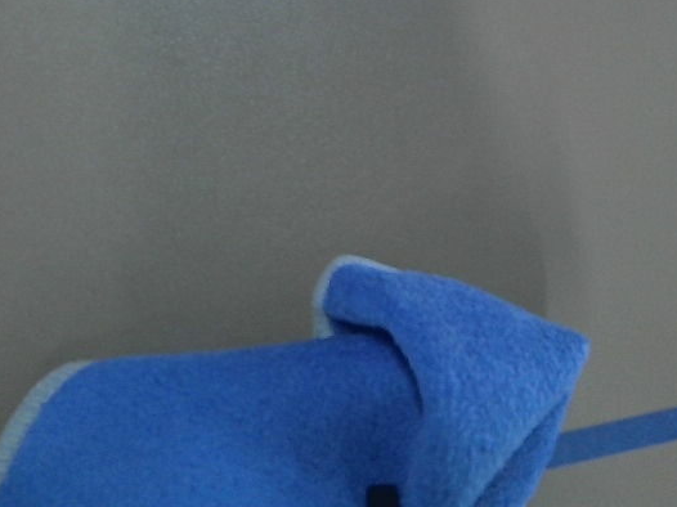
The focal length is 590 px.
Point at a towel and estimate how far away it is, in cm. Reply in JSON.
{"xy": [426, 396], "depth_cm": 13.1}
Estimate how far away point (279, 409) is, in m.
0.150
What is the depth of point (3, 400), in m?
0.171
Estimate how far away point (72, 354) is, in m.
0.172
